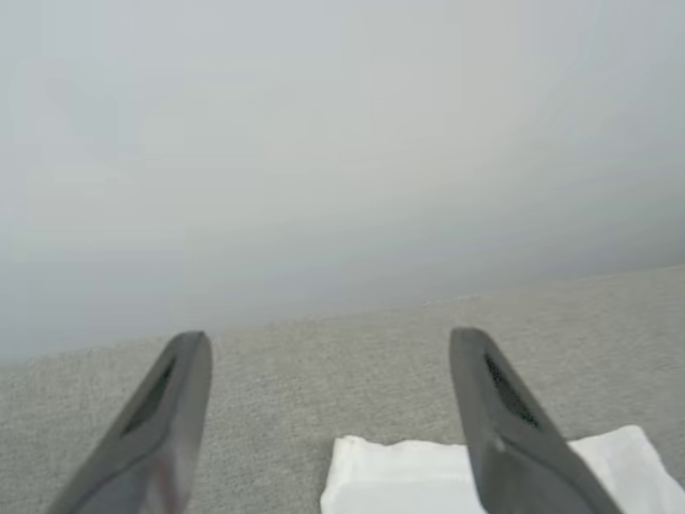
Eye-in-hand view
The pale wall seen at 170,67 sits 12.6 inches from the camera.
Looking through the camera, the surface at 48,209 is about 14.1 inches away.
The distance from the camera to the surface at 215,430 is 11.1 inches.
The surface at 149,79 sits 12.6 inches from the camera.
